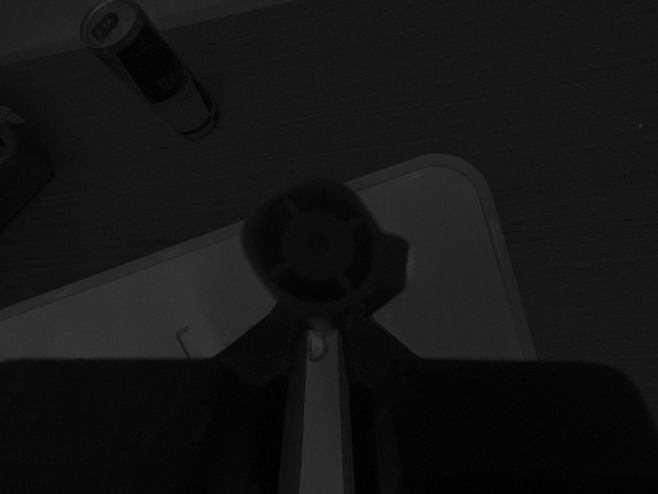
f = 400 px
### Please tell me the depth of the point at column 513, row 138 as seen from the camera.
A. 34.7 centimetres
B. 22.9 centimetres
A

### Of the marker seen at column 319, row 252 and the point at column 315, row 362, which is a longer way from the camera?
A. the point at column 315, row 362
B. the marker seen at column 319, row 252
A

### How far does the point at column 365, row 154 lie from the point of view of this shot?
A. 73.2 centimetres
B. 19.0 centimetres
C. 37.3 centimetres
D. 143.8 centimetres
C

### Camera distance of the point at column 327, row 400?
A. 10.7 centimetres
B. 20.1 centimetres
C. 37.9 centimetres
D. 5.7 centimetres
B

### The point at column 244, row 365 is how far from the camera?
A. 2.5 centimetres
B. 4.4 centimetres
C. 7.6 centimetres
C

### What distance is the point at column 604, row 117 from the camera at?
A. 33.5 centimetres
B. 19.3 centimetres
A

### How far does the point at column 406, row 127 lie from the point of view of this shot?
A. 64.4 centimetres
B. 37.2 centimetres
B

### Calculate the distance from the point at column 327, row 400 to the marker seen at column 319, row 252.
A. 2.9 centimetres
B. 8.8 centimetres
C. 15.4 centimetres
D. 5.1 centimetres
C

